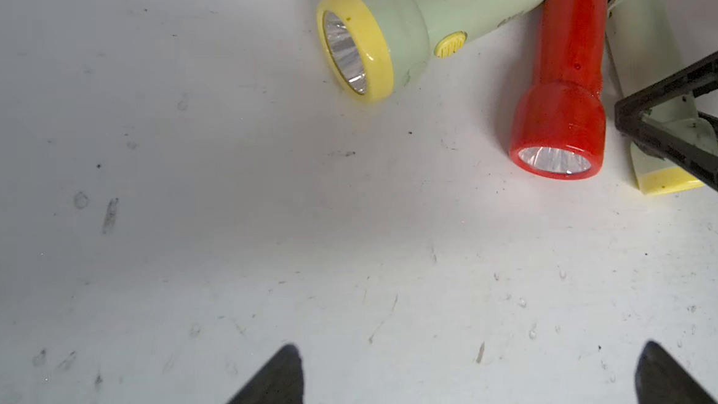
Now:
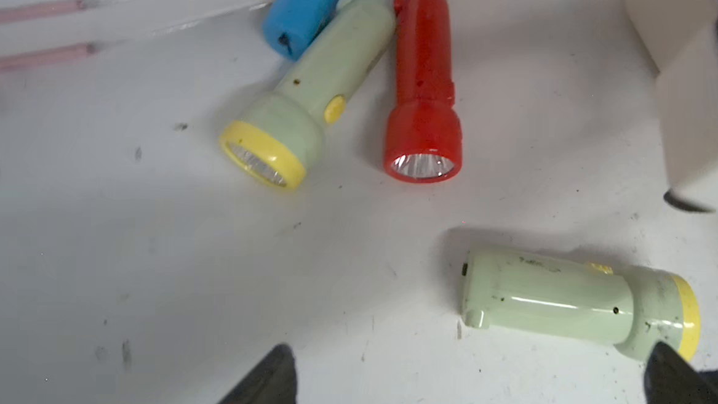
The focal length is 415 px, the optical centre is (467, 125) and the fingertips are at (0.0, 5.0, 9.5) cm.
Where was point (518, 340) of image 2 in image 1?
[536, 391]
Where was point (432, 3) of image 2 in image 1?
out of view
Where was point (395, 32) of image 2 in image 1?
out of view
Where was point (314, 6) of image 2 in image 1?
out of view
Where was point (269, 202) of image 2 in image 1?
[335, 108]
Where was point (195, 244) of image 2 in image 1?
[235, 119]
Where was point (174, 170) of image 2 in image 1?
[240, 22]
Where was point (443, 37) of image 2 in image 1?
[600, 23]
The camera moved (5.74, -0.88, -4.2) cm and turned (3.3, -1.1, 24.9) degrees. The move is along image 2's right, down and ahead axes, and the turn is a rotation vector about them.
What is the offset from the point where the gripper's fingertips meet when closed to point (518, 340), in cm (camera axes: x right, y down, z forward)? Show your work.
Same point in image 1: (536, 391)
Lens distortion: small
With the camera's turn undone = (536, 391) rotated by (-3.3, 1.1, -24.9) degrees = (662, 368)
Parallax in x = 662 − 518 = 144 px
Pixels from centre = 662 − 467 = 195 px
Depth = (focal length × move right − pixels from centre × move ahead) / parallax = (415 × 5.74 − 195 × (-4.2)) / 144 = (2382.1 − (-819)) / 144 = 3201.1 / 144 = 22.2 cm
Right of the camera ≈ 2.7 cm
Down from the camera ≈ 10.8 cm
Offset = (right, down, depth) − fingertips = (2.7, 10.8, 22.2) − (0.0, 5.0, 9.5) = (2.7, 5.8, 12.7) cm
Is that point where the fingertips would close? no
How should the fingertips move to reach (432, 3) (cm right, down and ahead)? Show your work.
Same point in image 1: out of view, so can't triangulate
Depth by eye ≈ 27.4 cm
Right of the camera ≈ -2.3 cm
Down from the camera ≈ -7.5 cm
Offset = (right, down, depth) − fingertips = (-2.3, -7.5, 27.4) − (0.0, 5.0, 9.5) = (-2.3, -12.5, 17.9) cm
Is that point where the fingertips would close? no
